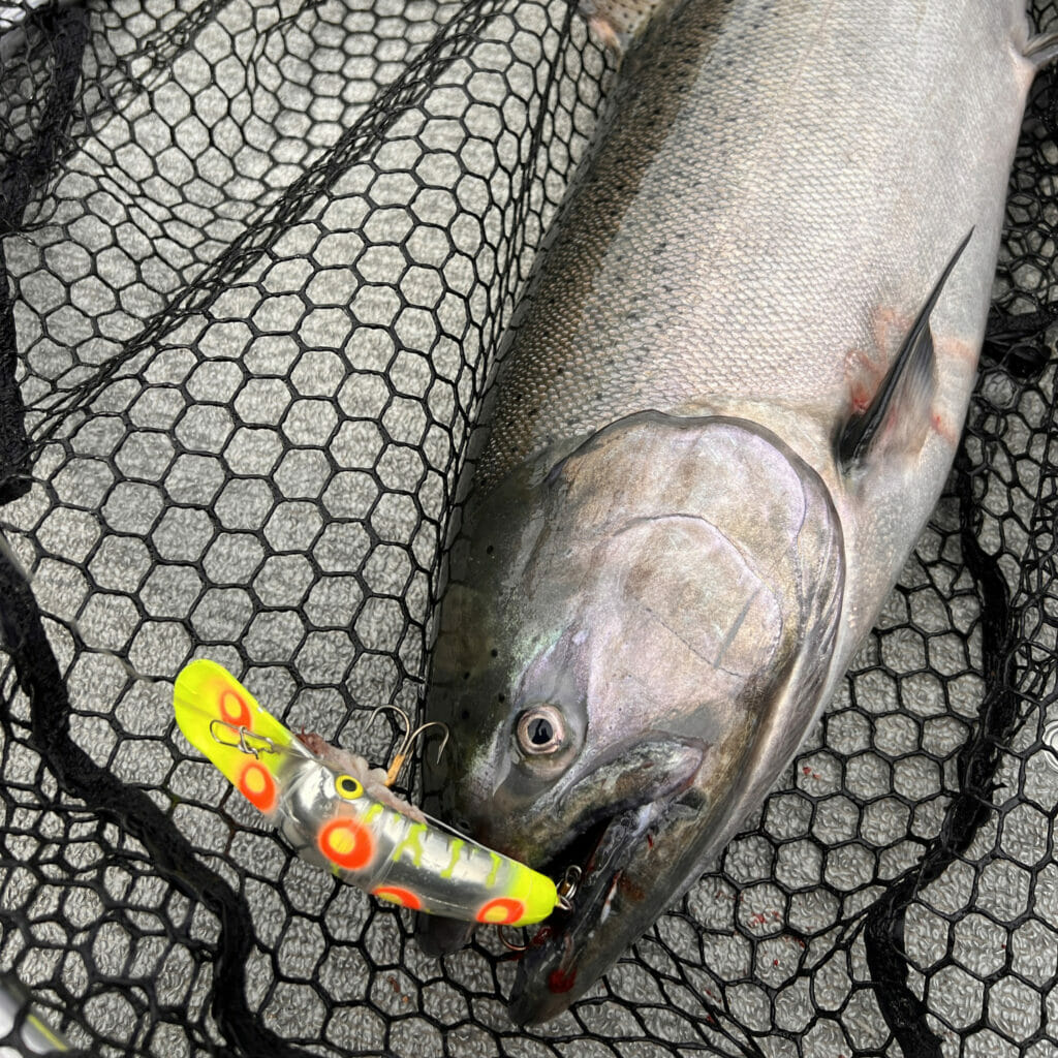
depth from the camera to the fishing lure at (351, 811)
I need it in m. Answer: 0.433 m
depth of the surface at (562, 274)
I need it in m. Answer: 0.547 m
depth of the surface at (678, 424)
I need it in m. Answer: 0.491 m
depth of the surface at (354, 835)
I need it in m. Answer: 0.433 m
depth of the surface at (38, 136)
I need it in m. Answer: 0.648 m
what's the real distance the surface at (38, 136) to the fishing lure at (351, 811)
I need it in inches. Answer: 14.4 in
